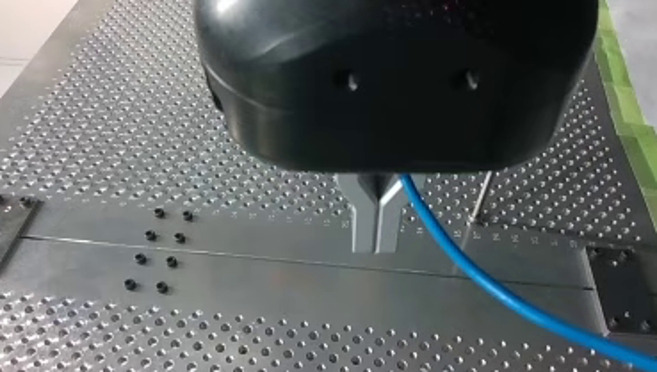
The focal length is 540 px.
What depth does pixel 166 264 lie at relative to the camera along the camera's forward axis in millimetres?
531

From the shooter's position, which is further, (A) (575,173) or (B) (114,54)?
(B) (114,54)

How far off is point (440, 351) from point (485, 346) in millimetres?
41

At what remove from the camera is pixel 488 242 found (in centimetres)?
56.1

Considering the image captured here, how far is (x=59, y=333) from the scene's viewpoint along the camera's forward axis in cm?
47.8

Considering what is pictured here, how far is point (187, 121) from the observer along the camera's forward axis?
0.682m

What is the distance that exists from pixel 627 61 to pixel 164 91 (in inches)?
26.15

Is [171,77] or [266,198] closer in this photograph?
[266,198]

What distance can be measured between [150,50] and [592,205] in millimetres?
616

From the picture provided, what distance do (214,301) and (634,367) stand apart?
1.252 feet

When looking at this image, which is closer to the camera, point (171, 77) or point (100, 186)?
point (100, 186)

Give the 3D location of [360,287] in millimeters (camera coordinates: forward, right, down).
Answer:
(519, 31, 98)

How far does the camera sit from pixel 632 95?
0.744 m

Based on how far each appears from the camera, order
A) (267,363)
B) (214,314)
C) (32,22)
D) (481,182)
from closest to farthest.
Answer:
(267,363) → (214,314) → (481,182) → (32,22)

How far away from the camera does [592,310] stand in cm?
50.8

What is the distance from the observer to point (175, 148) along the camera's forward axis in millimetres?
647

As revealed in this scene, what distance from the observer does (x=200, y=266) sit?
0.531m

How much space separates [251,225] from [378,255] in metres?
0.136

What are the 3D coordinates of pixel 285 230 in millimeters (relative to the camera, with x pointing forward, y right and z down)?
(565, -45, 47)

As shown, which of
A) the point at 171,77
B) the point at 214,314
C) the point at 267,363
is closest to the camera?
the point at 267,363

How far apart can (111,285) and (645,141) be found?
642 mm

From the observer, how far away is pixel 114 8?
2.832ft

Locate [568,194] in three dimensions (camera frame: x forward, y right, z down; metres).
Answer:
(0.611, 0.272, 0.010)
